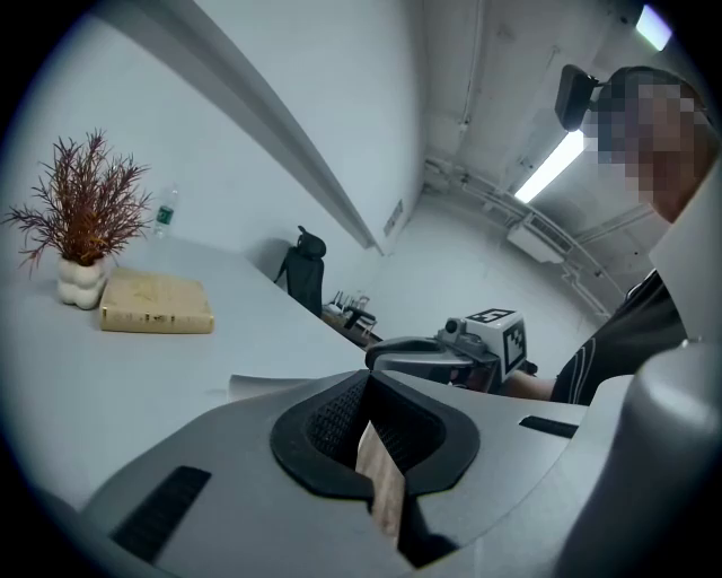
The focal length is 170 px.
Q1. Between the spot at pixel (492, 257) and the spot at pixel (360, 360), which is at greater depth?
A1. The spot at pixel (492, 257)

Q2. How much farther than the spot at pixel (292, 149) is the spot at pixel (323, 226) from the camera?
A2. 65 centimetres

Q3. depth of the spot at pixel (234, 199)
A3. 68 centimetres

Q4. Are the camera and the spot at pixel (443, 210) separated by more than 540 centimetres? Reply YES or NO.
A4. NO

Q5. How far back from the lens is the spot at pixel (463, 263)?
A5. 276 centimetres

